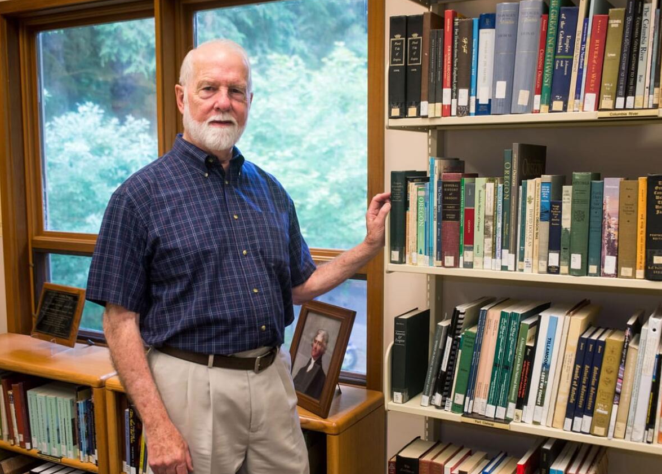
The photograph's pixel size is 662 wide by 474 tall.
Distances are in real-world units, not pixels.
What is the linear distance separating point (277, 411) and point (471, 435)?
0.69 m

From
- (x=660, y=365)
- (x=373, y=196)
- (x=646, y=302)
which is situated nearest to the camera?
(x=660, y=365)

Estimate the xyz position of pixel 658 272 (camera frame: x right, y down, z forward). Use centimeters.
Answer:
(73, 8, 145)

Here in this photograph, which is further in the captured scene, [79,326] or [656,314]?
[79,326]

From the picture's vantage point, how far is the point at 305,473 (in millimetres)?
1825

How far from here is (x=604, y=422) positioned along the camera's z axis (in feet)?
5.05

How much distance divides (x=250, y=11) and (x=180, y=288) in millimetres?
1361

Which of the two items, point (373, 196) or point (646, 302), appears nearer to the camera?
point (646, 302)

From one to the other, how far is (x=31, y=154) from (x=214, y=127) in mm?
1821

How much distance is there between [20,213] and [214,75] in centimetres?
185

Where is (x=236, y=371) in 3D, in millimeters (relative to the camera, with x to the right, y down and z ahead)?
(-243, 345, 1674)

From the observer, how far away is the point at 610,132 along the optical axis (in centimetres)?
179

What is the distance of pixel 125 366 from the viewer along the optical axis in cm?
160

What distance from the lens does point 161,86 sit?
8.59 feet

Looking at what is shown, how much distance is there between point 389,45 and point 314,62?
2.43 ft

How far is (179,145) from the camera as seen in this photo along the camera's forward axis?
1.76m

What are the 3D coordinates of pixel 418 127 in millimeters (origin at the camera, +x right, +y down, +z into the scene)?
(251, -315, 1869)

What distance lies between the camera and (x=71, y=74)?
9.84ft

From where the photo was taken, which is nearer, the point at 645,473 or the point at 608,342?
the point at 608,342

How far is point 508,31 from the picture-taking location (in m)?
1.58

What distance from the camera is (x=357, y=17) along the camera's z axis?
7.61 ft

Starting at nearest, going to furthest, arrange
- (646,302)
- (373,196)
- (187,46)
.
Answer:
(646,302) → (373,196) → (187,46)

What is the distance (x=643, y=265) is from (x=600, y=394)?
32cm
